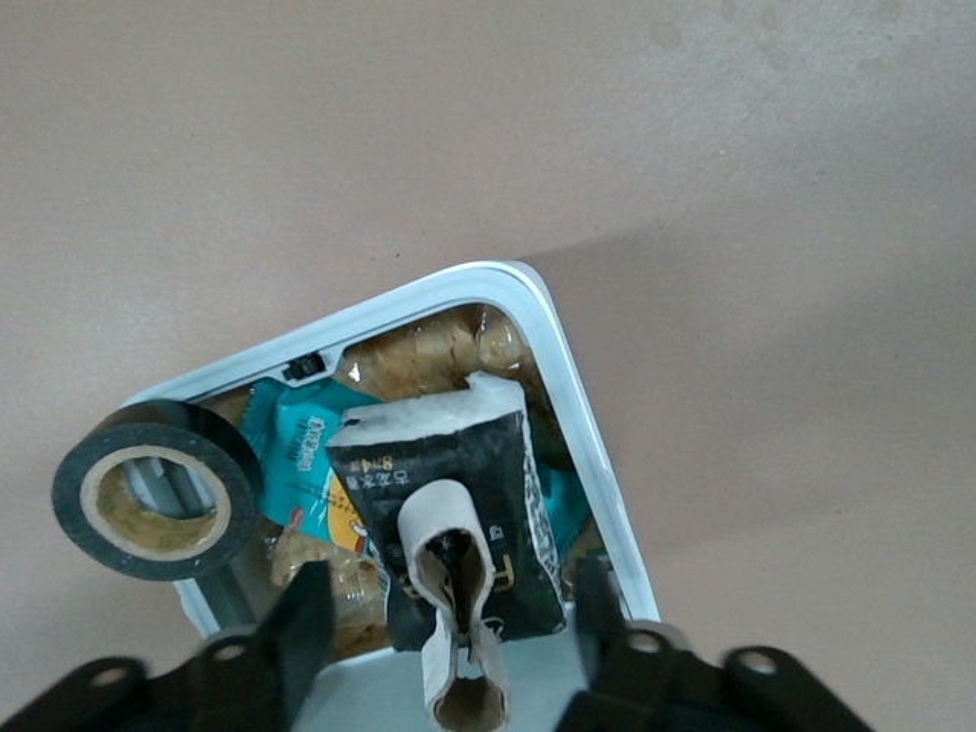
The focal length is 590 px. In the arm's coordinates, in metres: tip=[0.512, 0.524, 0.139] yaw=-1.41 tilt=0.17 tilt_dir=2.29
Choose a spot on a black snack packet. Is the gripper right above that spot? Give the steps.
Black snack packet: pixel (391, 468)
Where the gripper would land: (462, 556)
Gap right in the image ≈ -0.022 m
Gap up in the image ≈ 0.026 m
Image right, in the arm's axes = (cos(yaw), sin(yaw)) = (cos(-1.41), sin(-1.41)) = (0.160, -0.987)
Image up, in the arm's axes = (-sin(yaw), cos(yaw)) = (0.987, 0.160)
Move = gap right · image right + gap up · image up = -0.022 · (0.160, -0.987) + 0.026 · (0.987, 0.160) = (0.022, 0.026) m
New position = tip + move = (0.512, 0.524) + (0.022, 0.026) = (0.534, 0.550) m
Distance to move = √(0.022² + 0.026²) = 0.034 m
Lined up (within 0.02 m)? 0.034 ≥ 0.02, so no
